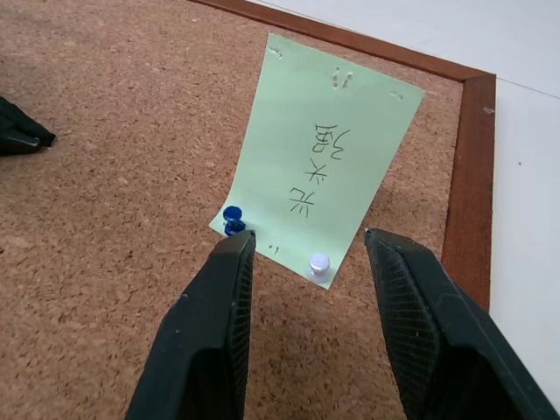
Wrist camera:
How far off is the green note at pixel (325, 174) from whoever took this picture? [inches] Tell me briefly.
4.7 inches, roughly.
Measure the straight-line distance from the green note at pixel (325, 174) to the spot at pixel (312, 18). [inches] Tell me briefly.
roughly 6.8 inches
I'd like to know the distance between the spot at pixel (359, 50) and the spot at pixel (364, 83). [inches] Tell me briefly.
It's about 5.0 inches.
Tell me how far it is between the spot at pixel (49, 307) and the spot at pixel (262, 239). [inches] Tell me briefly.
About 2.9 inches, straight-line.
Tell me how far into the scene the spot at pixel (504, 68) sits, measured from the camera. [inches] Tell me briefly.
9.0 inches from the camera.
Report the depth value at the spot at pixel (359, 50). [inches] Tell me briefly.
The depth is 8.5 inches.
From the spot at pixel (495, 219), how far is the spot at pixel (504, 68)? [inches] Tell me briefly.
I'd say 5.4 inches.
